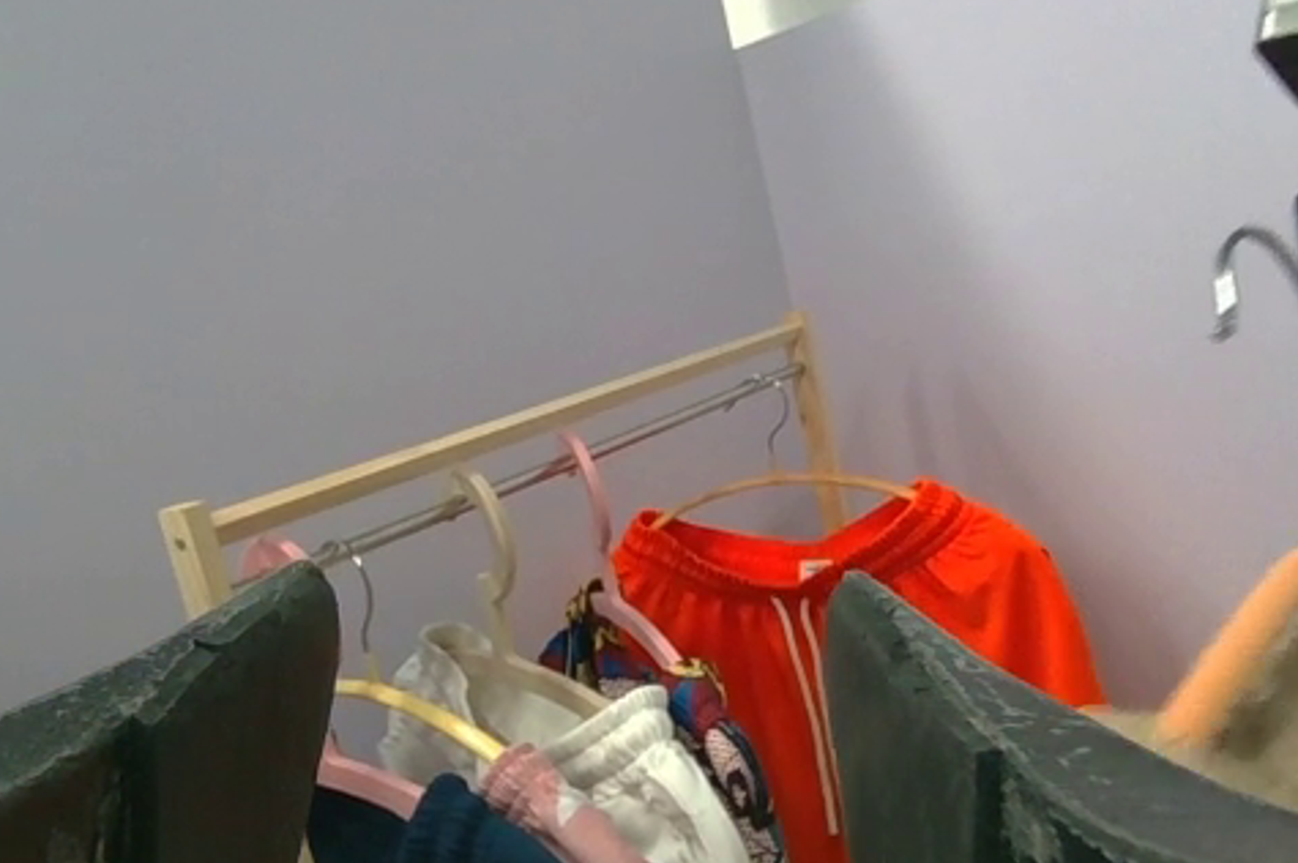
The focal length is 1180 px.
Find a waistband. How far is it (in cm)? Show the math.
Pixel: (739, 563)
Endpoints: (642, 565), (956, 527)
Size in pixels = √((956 - 642)² + (565 - 527)²) = 316 px
Physical size ≈ 26.2 cm
Distance = focal length · physical size / size in pixels = 1180 · 26.2 / 316 = 97.8 cm
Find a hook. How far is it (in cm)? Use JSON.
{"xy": [1247, 236], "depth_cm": 88.3}
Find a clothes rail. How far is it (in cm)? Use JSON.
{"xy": [200, 531], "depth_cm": 53.3}
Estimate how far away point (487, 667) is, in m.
0.713
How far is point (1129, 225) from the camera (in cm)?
94.8
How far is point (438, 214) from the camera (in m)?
0.942
